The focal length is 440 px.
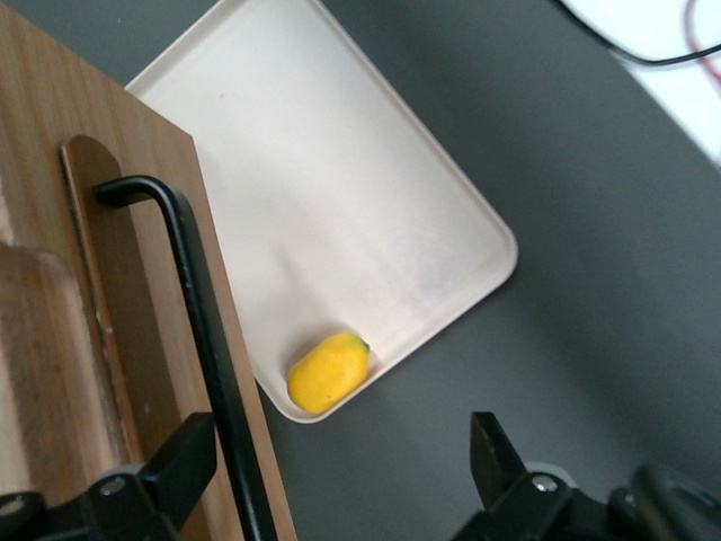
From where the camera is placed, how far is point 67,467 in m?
0.13

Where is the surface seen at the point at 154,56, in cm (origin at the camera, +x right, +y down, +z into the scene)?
(-21.6, -21.9, 44.0)

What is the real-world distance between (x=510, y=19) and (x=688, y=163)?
0.20m

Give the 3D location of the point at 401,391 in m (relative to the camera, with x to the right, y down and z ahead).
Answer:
(0.033, 0.112, 0.402)

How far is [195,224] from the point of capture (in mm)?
177

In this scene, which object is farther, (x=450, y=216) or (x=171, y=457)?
(x=450, y=216)

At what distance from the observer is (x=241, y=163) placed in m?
0.42

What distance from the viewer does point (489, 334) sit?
39.0 cm

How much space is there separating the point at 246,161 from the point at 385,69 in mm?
159

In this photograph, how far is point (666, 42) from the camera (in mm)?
369

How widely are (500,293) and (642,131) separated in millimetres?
185

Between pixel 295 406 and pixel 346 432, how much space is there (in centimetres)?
5.4

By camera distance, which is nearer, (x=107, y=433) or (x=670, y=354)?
(x=107, y=433)

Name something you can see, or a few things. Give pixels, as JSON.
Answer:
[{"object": "black wire handle", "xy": [198, 293]}]

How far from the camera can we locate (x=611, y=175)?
14.76 inches

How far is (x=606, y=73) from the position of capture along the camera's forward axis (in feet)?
1.23

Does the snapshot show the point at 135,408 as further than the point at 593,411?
No

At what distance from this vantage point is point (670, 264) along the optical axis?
367 mm
